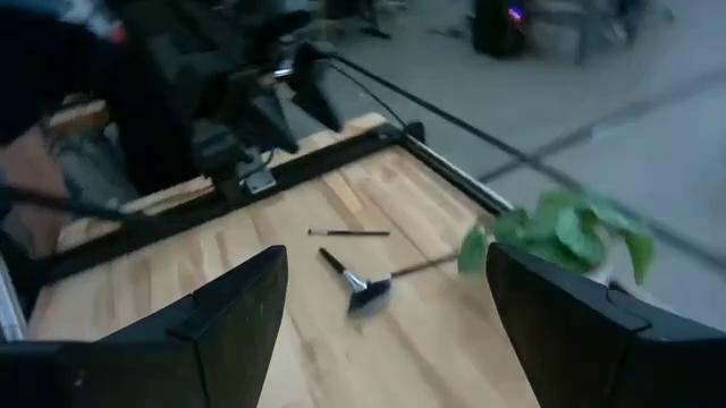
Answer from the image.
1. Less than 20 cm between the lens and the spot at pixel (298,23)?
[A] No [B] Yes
A
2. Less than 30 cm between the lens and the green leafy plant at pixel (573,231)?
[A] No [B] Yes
A
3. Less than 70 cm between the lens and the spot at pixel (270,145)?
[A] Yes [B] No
A
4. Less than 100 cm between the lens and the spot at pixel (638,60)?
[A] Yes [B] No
B
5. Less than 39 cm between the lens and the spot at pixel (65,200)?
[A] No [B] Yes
A
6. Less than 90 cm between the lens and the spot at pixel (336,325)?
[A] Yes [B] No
A
